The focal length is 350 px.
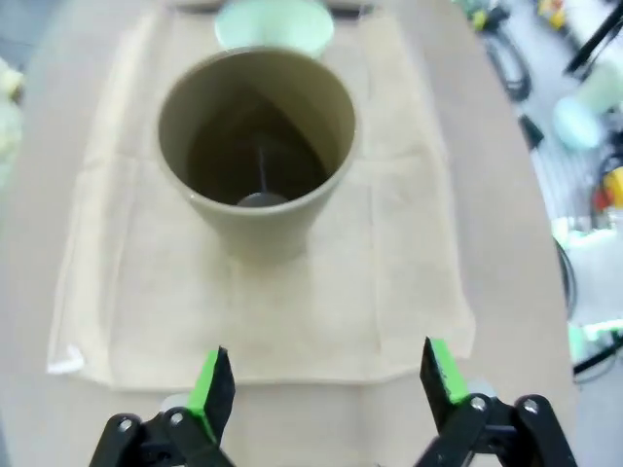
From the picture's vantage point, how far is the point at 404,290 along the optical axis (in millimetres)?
278

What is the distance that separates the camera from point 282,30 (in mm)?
314

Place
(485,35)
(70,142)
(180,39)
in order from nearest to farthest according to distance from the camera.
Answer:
(70,142)
(180,39)
(485,35)

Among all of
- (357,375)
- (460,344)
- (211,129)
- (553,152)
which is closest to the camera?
(211,129)

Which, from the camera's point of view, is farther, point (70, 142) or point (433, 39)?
point (433, 39)

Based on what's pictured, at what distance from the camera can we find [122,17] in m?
0.358

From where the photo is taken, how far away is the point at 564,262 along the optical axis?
42.8 centimetres

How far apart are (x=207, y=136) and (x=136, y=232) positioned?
0.135 metres

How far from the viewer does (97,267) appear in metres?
0.258

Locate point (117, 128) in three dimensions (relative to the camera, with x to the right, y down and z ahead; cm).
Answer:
(-18.0, -10.3, 28.4)

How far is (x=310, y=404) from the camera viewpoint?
0.257m

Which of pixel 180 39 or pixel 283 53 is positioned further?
pixel 180 39

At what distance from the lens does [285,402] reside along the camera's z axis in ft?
0.837

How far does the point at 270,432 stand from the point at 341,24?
0.433m

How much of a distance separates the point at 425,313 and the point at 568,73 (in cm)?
64.4

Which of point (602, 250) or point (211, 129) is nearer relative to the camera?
point (211, 129)

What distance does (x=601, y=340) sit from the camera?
0.423 metres

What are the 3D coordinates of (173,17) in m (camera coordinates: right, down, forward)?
(-0.161, -0.262, 0.335)

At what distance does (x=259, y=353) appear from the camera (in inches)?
10.02

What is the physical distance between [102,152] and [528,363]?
0.465 m

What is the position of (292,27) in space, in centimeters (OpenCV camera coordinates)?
(-1.8, -21.2, 31.0)

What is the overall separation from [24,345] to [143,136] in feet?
0.754

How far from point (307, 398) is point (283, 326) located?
0.200 feet
